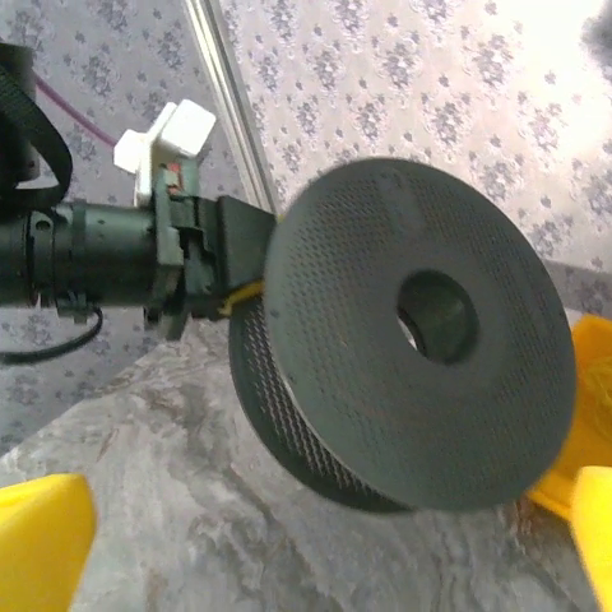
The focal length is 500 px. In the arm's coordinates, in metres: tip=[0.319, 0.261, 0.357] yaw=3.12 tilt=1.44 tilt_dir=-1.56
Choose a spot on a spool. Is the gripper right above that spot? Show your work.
Spool: pixel (353, 295)
Going straight down, the gripper lands: below the picture
Offset right in the picture ≈ 0.002 m
Offset up in the picture ≈ 0.147 m
Picture right, in the arm's axes = (cos(yaw), sin(yaw)) = (cos(3.12), sin(3.12)) = (-1.000, 0.022)
Picture up, in the arm's axes = (-sin(yaw), cos(yaw)) = (-0.022, -1.000)
Move = offset right × picture right + offset up × picture up = 0.002 × (-1.000, 0.022) + 0.147 × (-0.022, -1.000) = (-0.005, -0.147) m
Goal = tip + move = (0.319, 0.261) + (-0.005, -0.147) = (0.314, 0.114) m
Length of the move = √((-0.005)² + (-0.147)²) = 0.147 m
Lined up (within 0.02 m)? 0.147 ≥ 0.02, so no
